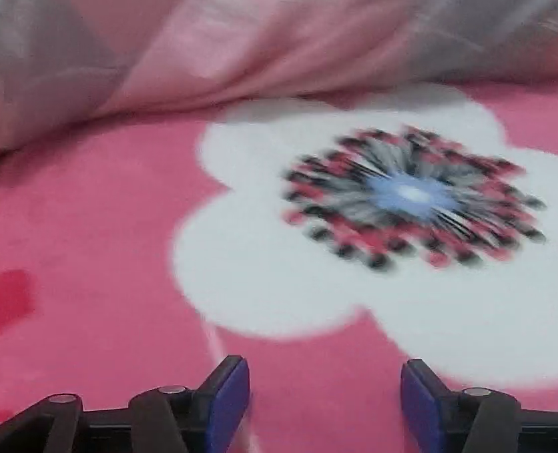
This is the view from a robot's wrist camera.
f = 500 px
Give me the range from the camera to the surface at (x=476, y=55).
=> Seen from the camera, the surface at (x=476, y=55) lies at a depth of 320 mm.
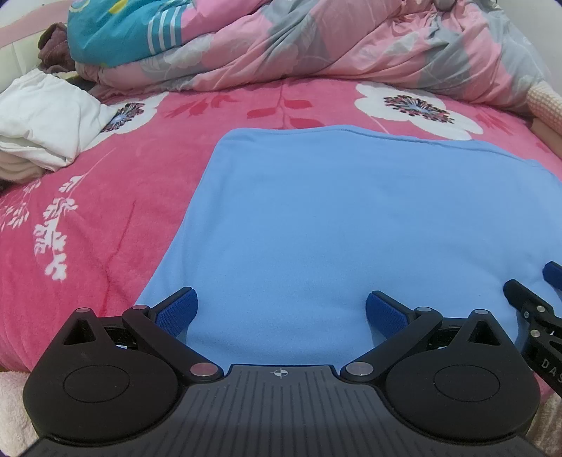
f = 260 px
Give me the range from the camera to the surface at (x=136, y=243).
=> Seen from the camera, the surface at (x=136, y=243) lies at a depth of 186 mm.
